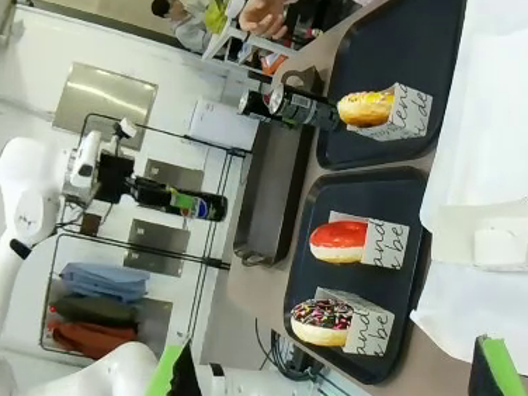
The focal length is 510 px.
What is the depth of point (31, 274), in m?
3.698
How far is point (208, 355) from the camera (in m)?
4.038
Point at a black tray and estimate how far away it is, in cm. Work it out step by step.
Position in the image: (388, 194)
Edge pixels: (337, 367), (378, 170)
Apparent size = sqrt((378 - 337)^2 + (367 - 170)^2) = 201 px
True size: about 25.8 cm
Distance from the camera = focal length * true size / apparent size = 510 * 25.8 / 201 = 65.5 cm
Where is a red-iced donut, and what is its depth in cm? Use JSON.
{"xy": [337, 242], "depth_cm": 57.9}
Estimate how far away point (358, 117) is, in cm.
59.2
